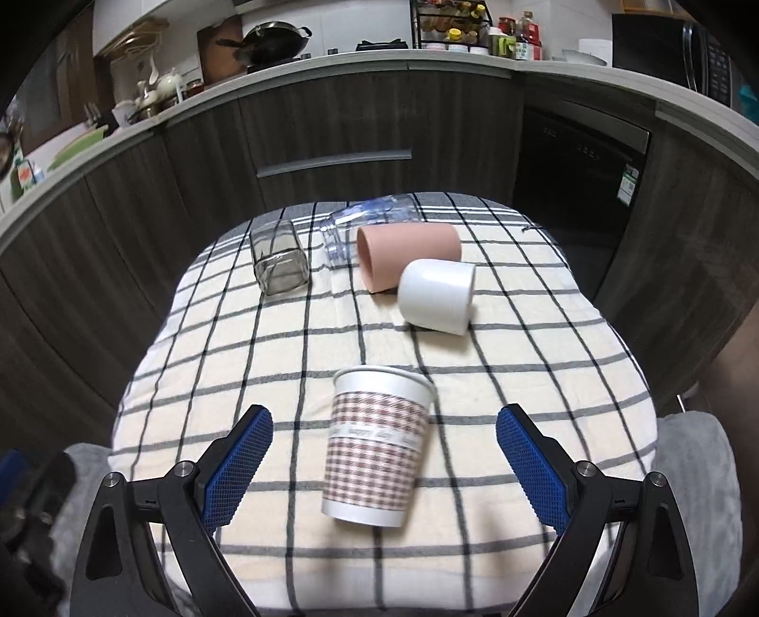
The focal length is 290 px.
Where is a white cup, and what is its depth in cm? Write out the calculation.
Pixel: (436, 290)
Edge pixels: (397, 292), (471, 300)
Size in pixels = sqrt((471 - 397)^2 + (300 - 292)^2) = 74 px
Actual size: about 6.6 cm
Depth = focal length * actual size / size in pixels = 290 * 6.6 / 74 = 25.9 cm
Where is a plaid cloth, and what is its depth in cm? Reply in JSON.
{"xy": [470, 545], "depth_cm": 15.3}
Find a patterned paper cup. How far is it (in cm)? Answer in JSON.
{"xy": [380, 406], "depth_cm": 16.4}
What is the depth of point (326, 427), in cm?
22.3
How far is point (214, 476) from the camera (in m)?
0.07
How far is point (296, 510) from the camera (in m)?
0.18
